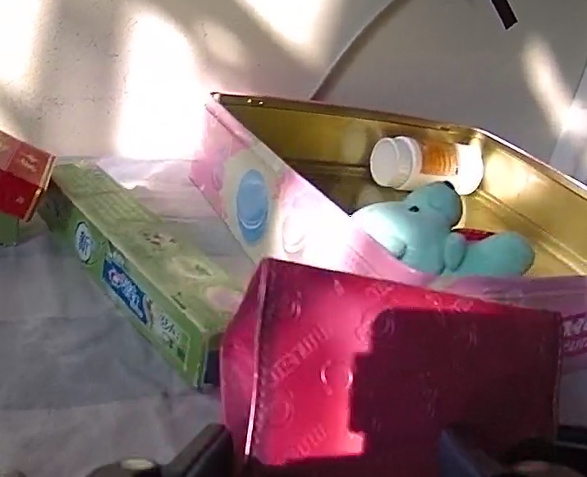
Query: Range to the white pill bottle at [421, 160]?
Result: ~55.9 cm
Query: Range to the surface at [154, 10]?
Result: ~47.4 cm
Query: Range to the magenta embossed zip pouch at [390, 391]?
Result: ~13.6 cm
Query: Range to the turquoise plush toy at [438, 240]?
Result: ~34.5 cm
Query: Range to the surface at [295, 180]?
Result: ~33.3 cm
Query: Range to the long green box at [139, 268]?
Result: ~28.8 cm
